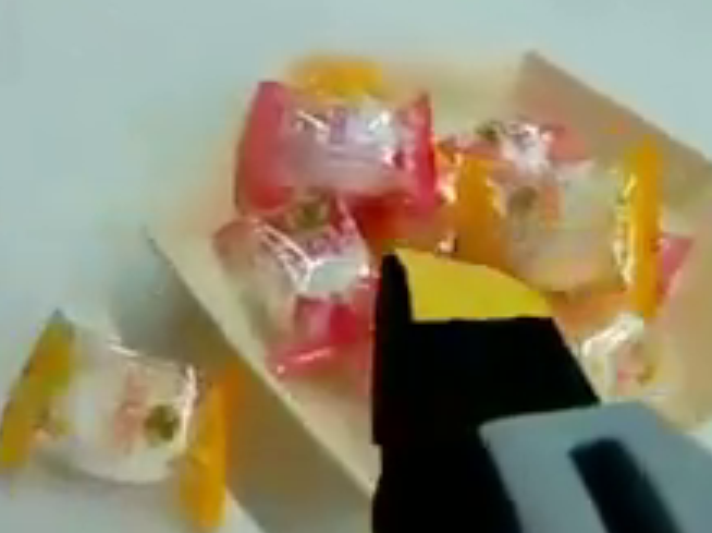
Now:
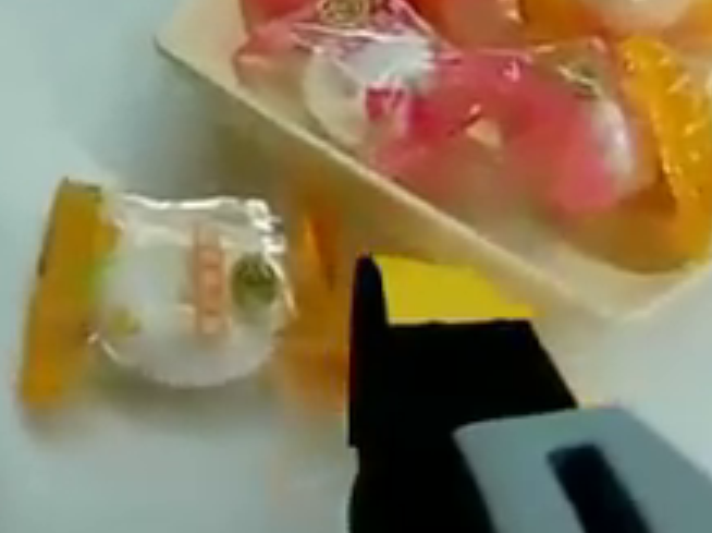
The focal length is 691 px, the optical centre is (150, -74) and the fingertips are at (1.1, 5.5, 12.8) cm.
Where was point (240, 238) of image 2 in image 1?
[164, 386]
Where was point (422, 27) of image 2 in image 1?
[361, 248]
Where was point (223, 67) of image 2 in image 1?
[198, 246]
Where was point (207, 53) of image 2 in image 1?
[188, 234]
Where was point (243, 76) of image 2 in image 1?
[214, 256]
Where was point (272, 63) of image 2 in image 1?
[240, 250]
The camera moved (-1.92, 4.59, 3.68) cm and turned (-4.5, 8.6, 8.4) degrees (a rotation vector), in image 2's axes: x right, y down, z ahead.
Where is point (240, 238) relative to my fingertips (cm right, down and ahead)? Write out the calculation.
Same point in image 1: (164, 386)
Lens distortion: large, but it mostly cancels out here
Without the rotation = (164, 386) rotated by (4.5, -8.6, -8.4) degrees = (122, 313)
Shift in x = 122 - 240 = -118 px
Pixels from centre = 122 - 150 = -28 px
Depth = (focal length × move right - pixels from centre × move ahead) / shift = (691 × (-1.92) - (-28) × 3.68) / (-118) = (-1326.72 - (-103.04)) / (-118) = -1223.68 / (-118) = 10.4 cm
Right of the camera ≈ 1.5 cm
Down from the camera ≈ 5.1 cm
Offset = (right, down, depth) - fingertips = (1.5, 5.1, 10.4) - (1.1, 5.5, 12.8) = (0.4, -0.4, -2.4) cm
Between the fingers? yes
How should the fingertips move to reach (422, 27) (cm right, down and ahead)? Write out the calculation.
Same point in image 1: (361, 248)
Lens distortion: too large to triangulate
Depth by eye ≈ 15.2 cm
Right of the camera ≈ 6.4 cm
Down from the camera ≈ 2.4 cm
Offset = (right, down, depth) - fingertips = (6.4, 2.4, 15.2) - (1.1, 5.5, 12.8) = (5.3, -3.1, 2.4) cm
Between the fingers? no
